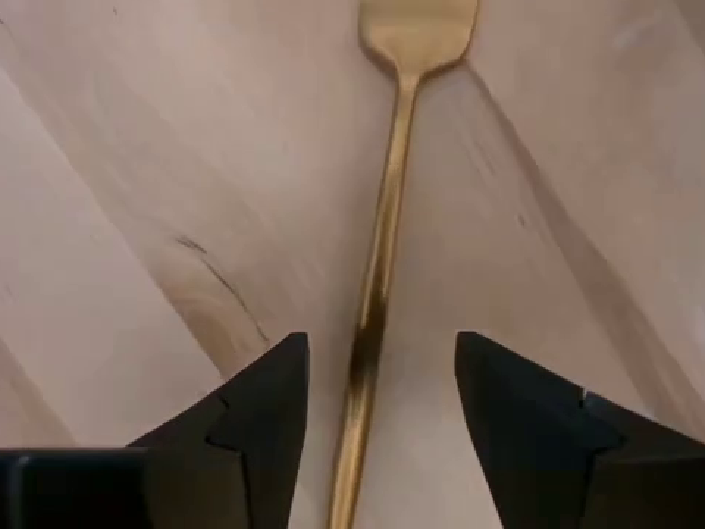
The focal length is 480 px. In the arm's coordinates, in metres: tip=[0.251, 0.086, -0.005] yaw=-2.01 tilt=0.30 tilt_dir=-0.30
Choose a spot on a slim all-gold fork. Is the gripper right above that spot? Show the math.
Slim all-gold fork: at (385, 221)
Where the gripper would land: (389, 340)
Error right in the picture ≈ -0.002 m
Error up in the picture ≈ 0.029 m
Picture right, in the arm's axes = (cos(yaw), sin(yaw)) = (cos(-2.01), sin(-2.01)) = (-0.425, -0.905)
Picture up, in the arm's axes = (-sin(yaw), cos(yaw)) = (0.905, -0.425)
Move = error right × picture right + error up × picture up = -0.002 × (-0.425, -0.905) + 0.029 × (0.905, -0.425) = (0.027, -0.011) m
New position = tip + move = (0.251, 0.086) + (0.027, -0.011) = (0.278, 0.075) m
Distance to move = √(0.027² + (-0.011)²) = 0.029 m
Lined up (within 0.02 m)? 0.029 ≥ 0.02, so no
